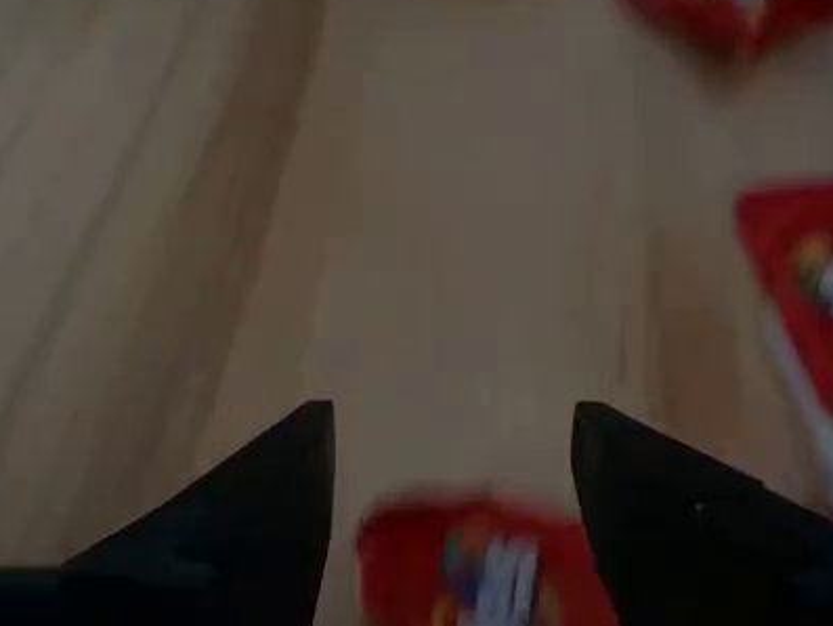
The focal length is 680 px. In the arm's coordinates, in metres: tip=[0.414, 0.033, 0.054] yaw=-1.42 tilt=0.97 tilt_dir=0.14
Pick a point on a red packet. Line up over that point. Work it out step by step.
Red packet: pixel (481, 597)
Spot straight below the gripper: (450, 524)
Gap right in the picture ≈ 0.006 m
Gap up in the picture ≈ -0.016 m
Picture right, in the arm's axes = (cos(yaw), sin(yaw)) = (cos(-1.42), sin(-1.42)) = (0.150, -0.989)
Picture up, in the arm's axes = (-sin(yaw), cos(yaw)) = (0.989, 0.150)
Move = gap right * picture right + gap up * picture up = 0.006 * (0.150, -0.989) + (-0.016) * (0.989, 0.150) = (-0.015, -0.008) m
Goal = tip + move = (0.414, 0.033) + (-0.015, -0.008) = (0.399, 0.025) m
Distance to move = sqrt((-0.015)^2 + (-0.008)^2) = 0.017 m
Already lined up (within 0.02 m)? 0.017 < 0.02, so yes
